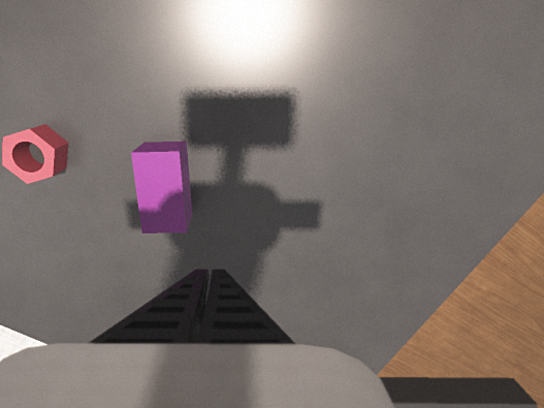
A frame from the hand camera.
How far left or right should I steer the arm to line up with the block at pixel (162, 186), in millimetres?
left by 37
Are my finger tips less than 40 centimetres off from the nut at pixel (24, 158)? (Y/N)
Y.
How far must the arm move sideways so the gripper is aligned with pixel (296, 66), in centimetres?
right by 4.5
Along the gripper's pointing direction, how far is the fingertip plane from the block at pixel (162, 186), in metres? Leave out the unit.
0.089
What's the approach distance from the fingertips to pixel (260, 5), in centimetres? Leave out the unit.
10.9
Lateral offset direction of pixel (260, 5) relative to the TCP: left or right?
right
